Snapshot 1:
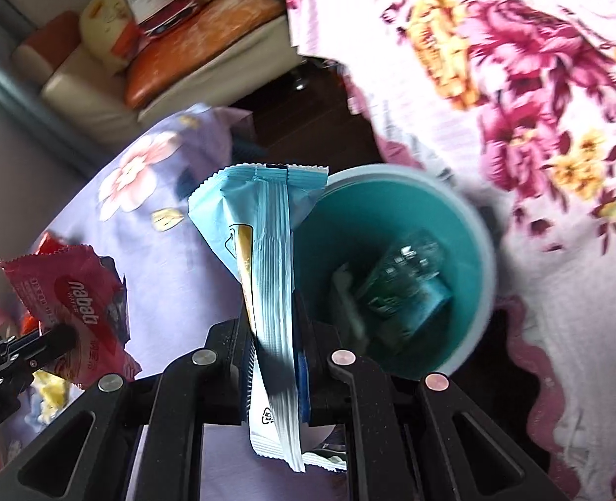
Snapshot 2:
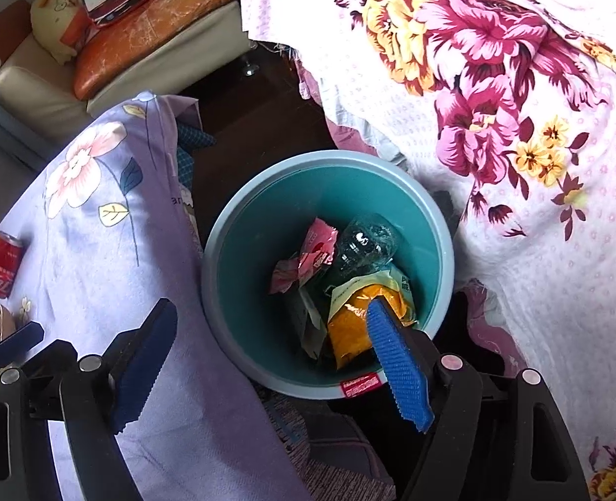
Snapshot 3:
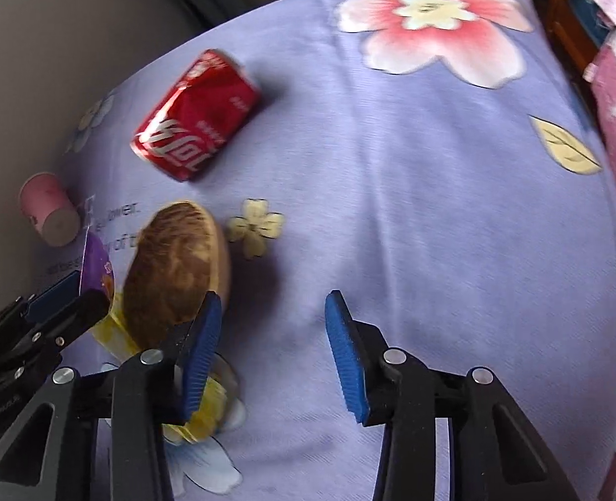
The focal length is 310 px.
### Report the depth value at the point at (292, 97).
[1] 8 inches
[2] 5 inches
1

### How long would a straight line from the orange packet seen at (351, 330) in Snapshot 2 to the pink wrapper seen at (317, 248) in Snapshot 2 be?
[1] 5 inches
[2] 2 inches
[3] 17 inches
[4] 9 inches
1

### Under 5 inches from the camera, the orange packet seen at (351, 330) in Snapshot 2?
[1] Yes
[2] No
2

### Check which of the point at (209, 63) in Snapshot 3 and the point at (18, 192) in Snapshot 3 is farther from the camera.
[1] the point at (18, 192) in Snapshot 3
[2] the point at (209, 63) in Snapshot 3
1

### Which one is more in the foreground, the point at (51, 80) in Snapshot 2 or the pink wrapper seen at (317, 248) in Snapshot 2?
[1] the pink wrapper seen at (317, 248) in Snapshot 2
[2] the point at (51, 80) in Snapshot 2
1

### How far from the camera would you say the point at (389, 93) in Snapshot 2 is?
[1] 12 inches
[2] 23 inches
1

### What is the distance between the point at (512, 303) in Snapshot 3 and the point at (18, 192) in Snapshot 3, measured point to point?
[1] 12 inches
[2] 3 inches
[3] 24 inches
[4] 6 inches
3

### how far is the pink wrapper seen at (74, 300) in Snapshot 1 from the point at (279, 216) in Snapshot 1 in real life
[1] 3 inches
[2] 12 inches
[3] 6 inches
3

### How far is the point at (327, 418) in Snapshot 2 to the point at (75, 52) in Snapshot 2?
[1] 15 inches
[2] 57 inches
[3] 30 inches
2

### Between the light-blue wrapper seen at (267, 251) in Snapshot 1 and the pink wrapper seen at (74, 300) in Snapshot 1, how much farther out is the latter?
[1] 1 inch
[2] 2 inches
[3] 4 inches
2

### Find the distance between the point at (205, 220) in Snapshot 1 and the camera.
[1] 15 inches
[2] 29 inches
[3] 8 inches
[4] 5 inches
4

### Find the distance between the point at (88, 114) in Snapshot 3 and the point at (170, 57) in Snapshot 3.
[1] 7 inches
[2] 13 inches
1

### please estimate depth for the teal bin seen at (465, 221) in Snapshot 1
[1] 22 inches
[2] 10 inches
2

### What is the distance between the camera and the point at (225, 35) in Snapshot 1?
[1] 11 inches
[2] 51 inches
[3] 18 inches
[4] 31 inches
4

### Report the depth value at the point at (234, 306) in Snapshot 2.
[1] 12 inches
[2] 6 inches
1

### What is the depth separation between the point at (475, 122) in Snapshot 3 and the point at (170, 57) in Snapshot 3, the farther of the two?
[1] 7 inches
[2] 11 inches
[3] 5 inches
3

